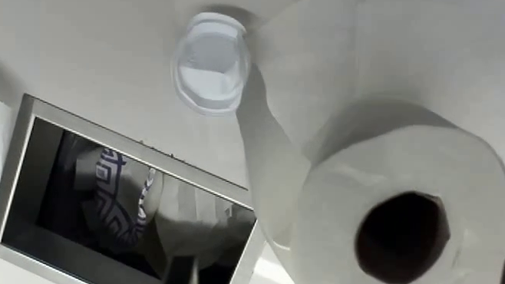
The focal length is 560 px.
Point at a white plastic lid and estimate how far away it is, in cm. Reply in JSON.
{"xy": [210, 61], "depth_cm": 52.2}
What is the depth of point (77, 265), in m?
0.651
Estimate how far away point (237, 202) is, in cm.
57.1
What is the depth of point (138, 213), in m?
0.758
